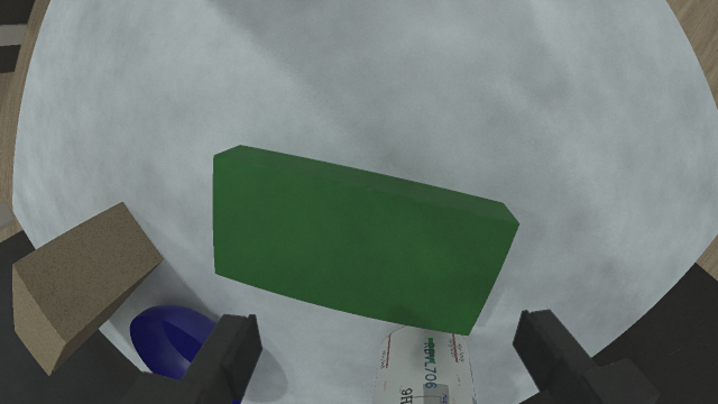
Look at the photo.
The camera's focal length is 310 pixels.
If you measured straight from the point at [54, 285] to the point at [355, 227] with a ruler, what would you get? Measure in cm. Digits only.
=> 22.2
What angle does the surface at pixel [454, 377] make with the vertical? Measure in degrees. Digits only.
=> 0
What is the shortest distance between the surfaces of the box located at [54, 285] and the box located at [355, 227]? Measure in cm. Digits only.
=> 8.7
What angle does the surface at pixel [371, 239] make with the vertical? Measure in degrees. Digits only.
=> 90
